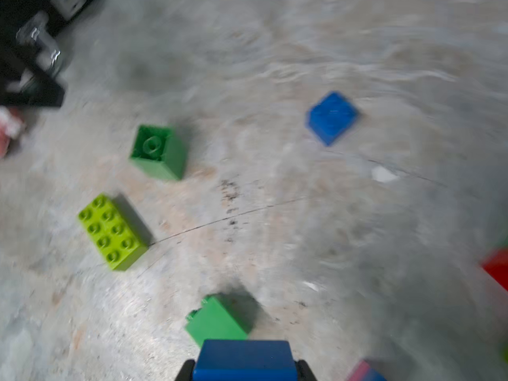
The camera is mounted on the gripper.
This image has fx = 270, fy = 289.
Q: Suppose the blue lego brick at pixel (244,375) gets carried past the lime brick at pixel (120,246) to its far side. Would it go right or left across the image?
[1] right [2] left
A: 2
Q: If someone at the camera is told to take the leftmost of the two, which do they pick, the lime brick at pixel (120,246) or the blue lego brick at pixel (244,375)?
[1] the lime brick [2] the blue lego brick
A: 1
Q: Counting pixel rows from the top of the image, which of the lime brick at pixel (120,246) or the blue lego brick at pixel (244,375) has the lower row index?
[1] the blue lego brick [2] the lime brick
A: 2
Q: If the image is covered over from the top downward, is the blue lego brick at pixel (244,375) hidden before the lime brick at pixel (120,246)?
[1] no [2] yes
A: 1
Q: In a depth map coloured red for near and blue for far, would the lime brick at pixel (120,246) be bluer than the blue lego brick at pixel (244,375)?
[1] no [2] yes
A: 2
